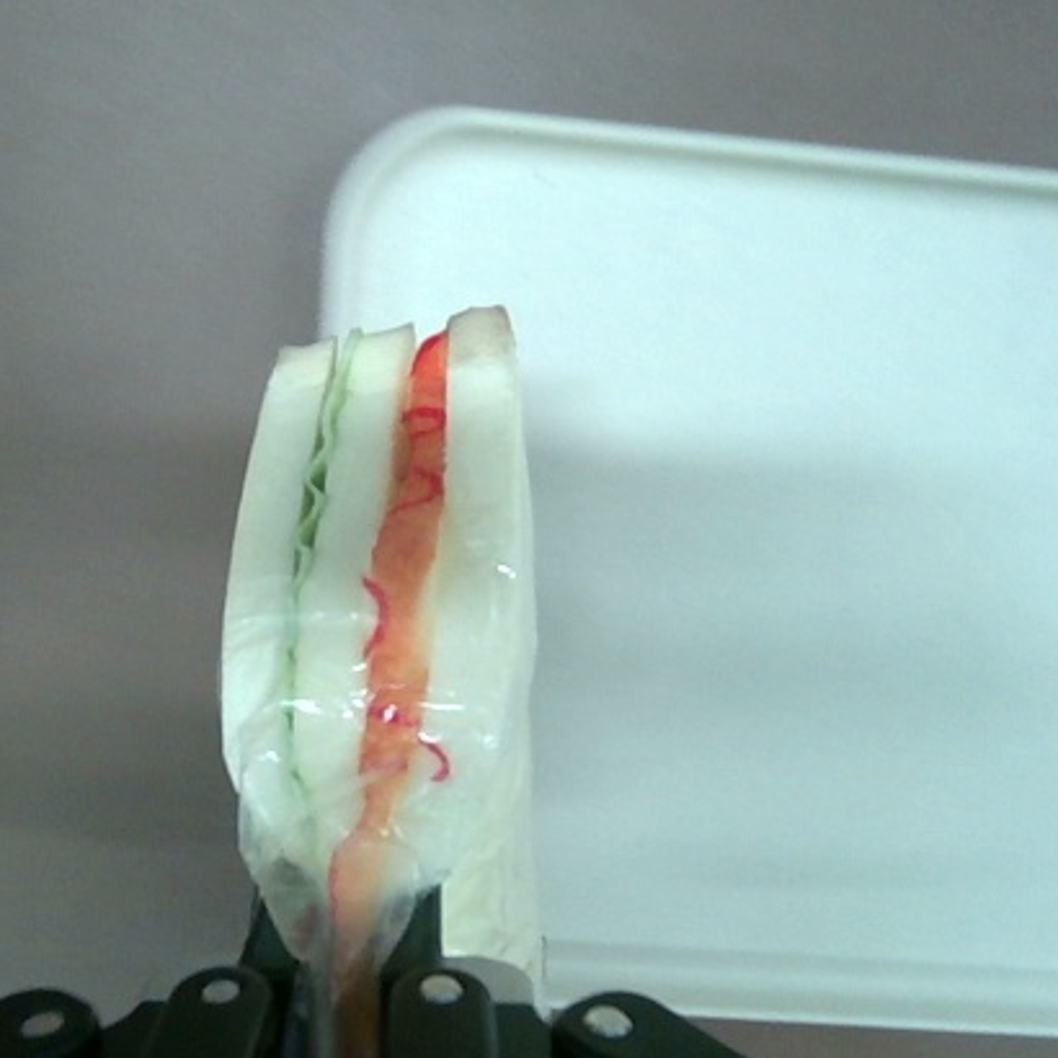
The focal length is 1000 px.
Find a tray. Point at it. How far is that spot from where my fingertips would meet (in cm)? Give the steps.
Where the fingertips would meet: at (361, 912), depth: about 16.3 cm
Tray: at (888, 429), depth: about 28.1 cm
Ahead = object depth - fingertip depth = 28.1 - 16.3 = 11.8 cm
Right of the fingertips: about 14.0 cm
Down from the fingertips: about -9.8 cm
Distance = sqrt(ahead^2 + right^2 + down^2) = sqrt(11.8^2 + 14.0^2 + (-9.8)^2) = 20.8 cm
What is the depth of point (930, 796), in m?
0.319
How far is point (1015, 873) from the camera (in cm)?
32.9
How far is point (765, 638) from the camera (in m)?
0.300
